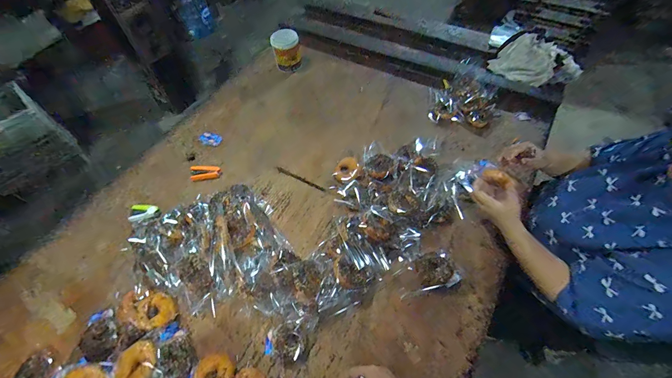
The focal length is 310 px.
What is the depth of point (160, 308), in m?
0.759
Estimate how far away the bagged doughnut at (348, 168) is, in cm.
101.0
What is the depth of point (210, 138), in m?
1.109
